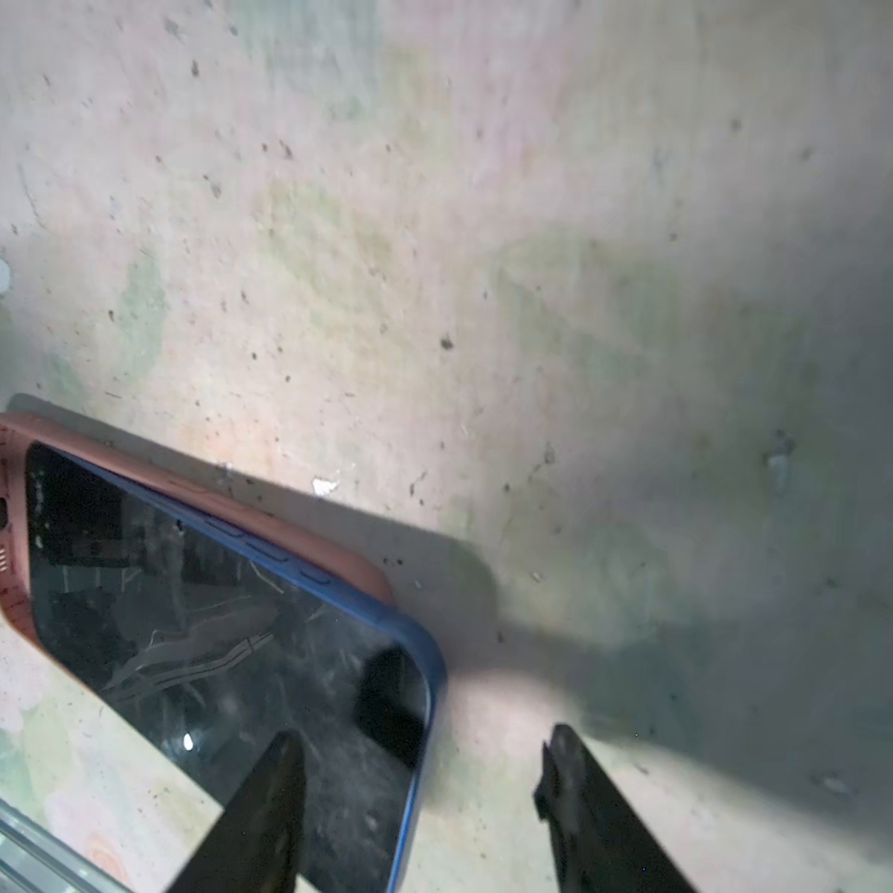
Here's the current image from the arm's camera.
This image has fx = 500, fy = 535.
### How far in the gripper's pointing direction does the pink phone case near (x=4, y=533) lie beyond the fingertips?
Approximately 83 millimetres.

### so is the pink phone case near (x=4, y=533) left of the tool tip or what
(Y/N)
Y.

